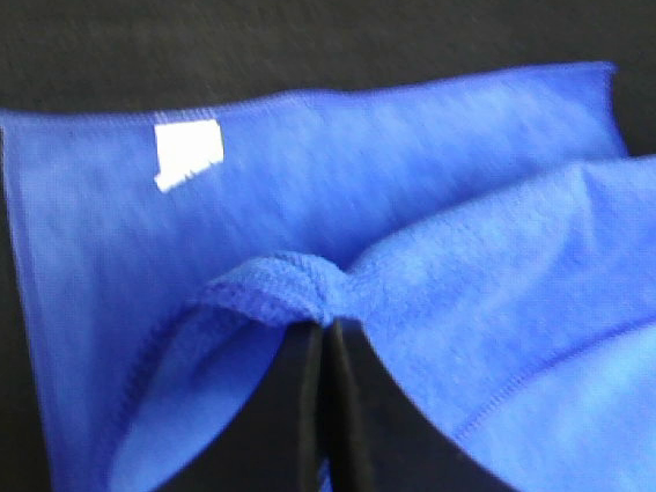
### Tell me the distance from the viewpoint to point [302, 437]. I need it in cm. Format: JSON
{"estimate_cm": 7.8}

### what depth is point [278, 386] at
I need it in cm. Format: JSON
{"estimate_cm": 9.0}

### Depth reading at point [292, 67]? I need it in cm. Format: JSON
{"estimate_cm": 26.6}

